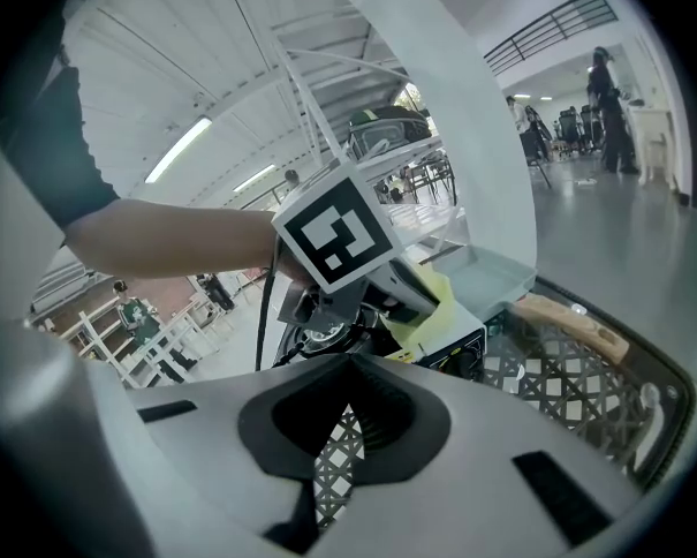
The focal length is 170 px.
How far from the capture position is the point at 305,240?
109mm

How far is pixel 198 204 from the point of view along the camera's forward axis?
332.9cm

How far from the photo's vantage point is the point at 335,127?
97.1 centimetres

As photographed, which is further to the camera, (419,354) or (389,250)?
(419,354)

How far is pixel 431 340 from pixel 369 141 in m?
0.828

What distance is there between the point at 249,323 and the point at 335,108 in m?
2.985

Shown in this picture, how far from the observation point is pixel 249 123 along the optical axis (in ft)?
6.765

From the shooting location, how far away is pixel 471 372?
0.587 ft

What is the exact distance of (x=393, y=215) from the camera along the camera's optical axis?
1.540 m

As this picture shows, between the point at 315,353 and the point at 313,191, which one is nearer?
the point at 313,191

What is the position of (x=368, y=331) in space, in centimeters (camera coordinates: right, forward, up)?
(2.8, 24.3, -7.5)

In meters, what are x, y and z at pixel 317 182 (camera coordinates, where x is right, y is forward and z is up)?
(-0.019, 0.094, 0.057)

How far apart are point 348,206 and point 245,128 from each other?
144.86 inches

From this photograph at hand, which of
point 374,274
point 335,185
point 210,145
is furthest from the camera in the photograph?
point 210,145

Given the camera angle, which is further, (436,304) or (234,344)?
(234,344)

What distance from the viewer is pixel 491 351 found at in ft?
0.688

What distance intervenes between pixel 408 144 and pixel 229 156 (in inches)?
149.10

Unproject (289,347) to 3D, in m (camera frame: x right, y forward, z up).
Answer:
(-0.107, 0.300, -0.126)

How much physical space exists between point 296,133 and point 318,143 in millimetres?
3113

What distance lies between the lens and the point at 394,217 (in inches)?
57.30

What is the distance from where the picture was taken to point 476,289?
1.004 feet

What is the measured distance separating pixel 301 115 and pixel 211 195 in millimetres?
3670

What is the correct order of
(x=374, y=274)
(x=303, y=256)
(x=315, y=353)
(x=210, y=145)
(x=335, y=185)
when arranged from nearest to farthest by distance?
(x=335, y=185)
(x=303, y=256)
(x=374, y=274)
(x=315, y=353)
(x=210, y=145)
